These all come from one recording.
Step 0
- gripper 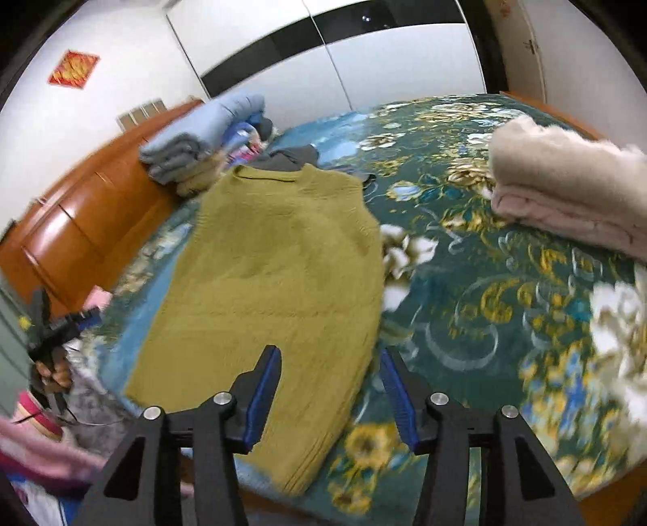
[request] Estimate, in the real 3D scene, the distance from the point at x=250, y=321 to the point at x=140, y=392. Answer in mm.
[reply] 242mm.
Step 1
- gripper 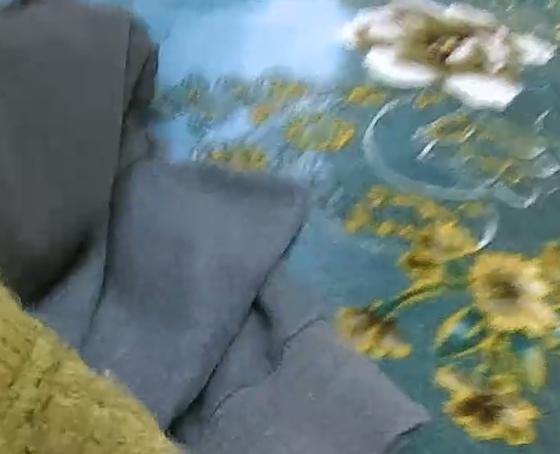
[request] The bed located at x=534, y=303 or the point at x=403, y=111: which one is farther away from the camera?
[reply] The point at x=403, y=111.
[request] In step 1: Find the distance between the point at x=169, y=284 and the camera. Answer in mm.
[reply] 190mm.
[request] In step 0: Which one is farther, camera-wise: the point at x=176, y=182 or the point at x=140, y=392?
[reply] The point at x=176, y=182.
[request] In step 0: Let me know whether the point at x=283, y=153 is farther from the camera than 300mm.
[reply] Yes.
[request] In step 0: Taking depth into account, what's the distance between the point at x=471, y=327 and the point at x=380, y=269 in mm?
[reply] 124mm.
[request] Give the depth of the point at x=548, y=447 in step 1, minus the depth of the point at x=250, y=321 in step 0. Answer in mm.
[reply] -146mm.
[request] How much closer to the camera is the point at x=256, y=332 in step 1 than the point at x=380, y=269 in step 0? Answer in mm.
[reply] 99mm.
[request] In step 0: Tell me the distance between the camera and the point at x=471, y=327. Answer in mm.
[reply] 209mm.
